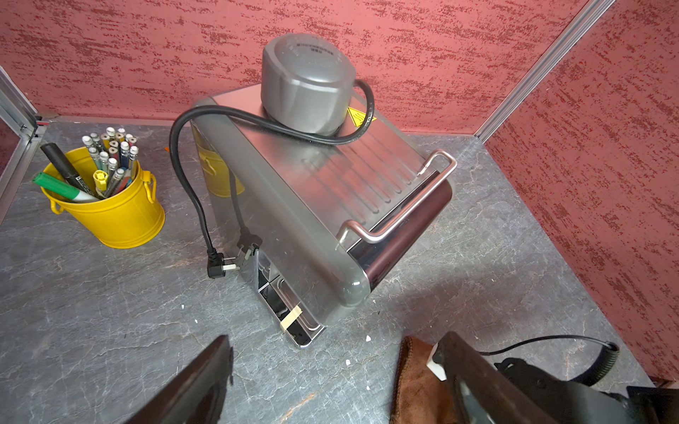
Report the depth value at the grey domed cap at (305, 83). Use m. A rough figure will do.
Roughly 0.17m from the viewpoint.

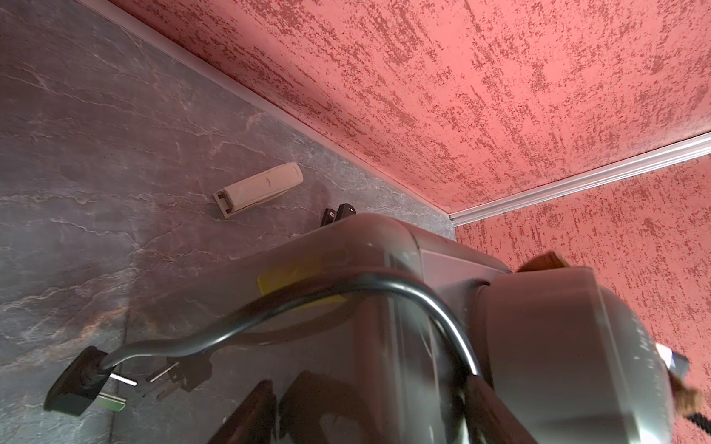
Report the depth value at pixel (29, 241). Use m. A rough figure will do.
Roughly 0.22m from the viewpoint.

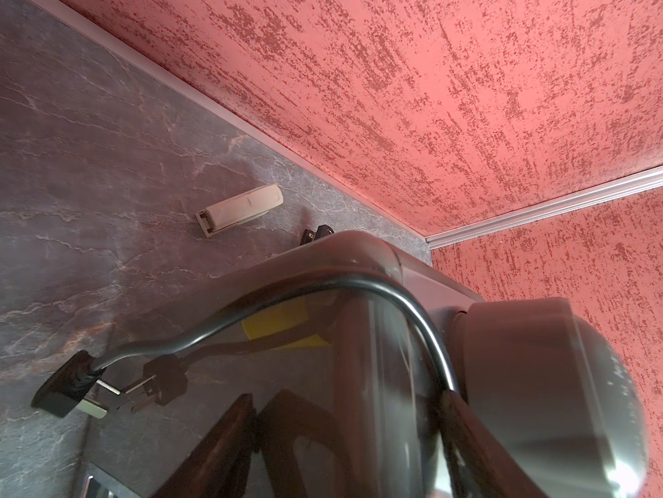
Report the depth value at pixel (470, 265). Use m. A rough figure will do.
Roughly 0.86m from the viewpoint.

